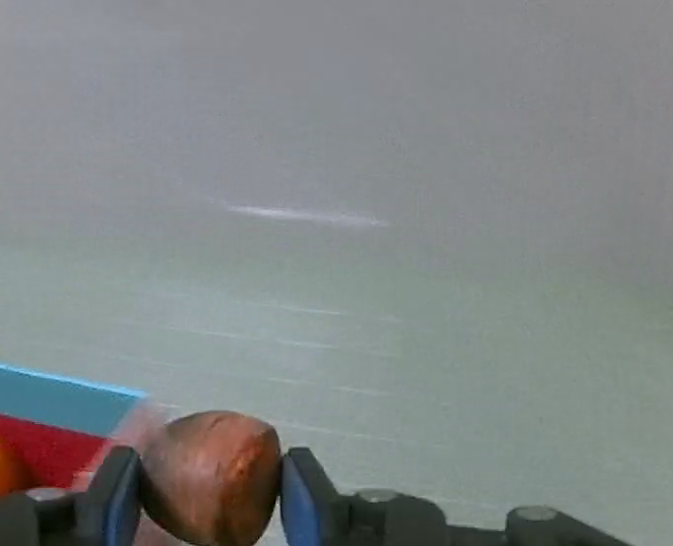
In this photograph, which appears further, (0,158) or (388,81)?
(0,158)

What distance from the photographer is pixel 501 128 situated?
442 millimetres

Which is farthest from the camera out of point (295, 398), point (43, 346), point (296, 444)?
point (43, 346)

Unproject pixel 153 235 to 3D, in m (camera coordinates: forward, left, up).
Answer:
(0.532, 0.135, 0.028)

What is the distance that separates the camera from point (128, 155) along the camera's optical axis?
20.31 inches

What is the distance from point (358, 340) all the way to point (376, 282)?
0.08 m

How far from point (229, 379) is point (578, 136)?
0.26m

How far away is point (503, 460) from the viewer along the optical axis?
0.29 m

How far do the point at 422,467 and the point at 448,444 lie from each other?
0.066 feet

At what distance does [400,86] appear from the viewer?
45.0cm

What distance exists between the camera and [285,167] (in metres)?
0.49

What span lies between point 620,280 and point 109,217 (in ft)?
1.21

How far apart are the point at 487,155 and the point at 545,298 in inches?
3.73

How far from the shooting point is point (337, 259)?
48.7 cm

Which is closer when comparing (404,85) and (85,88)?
(404,85)

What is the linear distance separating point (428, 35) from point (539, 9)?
2.81 inches

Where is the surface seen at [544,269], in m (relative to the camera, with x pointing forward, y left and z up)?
(0.466, -0.136, 0.003)

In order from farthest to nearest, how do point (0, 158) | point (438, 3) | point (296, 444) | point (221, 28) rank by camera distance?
point (0, 158)
point (221, 28)
point (438, 3)
point (296, 444)

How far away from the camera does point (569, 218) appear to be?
0.45 meters

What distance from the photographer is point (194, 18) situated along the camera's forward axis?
18.36 inches

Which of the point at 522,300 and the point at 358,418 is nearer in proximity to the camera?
the point at 358,418

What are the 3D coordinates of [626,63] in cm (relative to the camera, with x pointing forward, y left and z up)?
(40.8, -17.9, 12.5)

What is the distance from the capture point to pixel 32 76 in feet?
1.68
